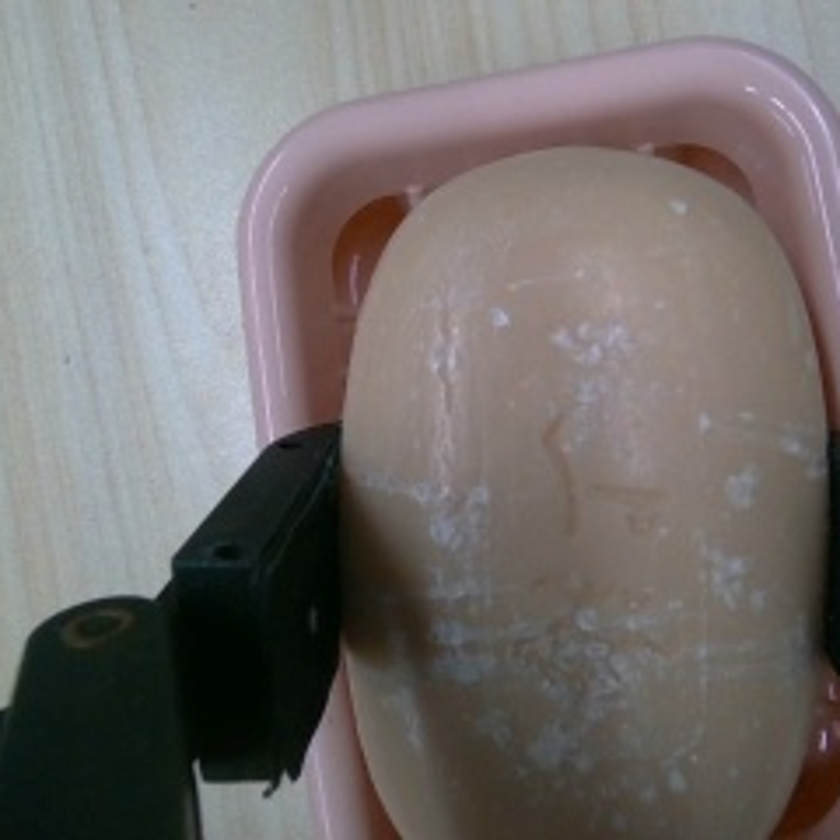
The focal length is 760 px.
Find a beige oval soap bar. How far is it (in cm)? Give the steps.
Location: (586, 446)
Endpoints: (344, 493), (824, 493)
Size in pixels = 824 - 344 = 480 px
Real size: about 5.1 cm
Depth = focal length * real size / size in pixels = 760 * 5.1 / 480 = 8.1 cm
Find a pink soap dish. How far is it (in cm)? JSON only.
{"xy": [698, 99], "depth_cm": 10.1}
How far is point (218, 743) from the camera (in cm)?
6.8
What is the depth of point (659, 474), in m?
0.07
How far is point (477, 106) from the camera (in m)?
0.10
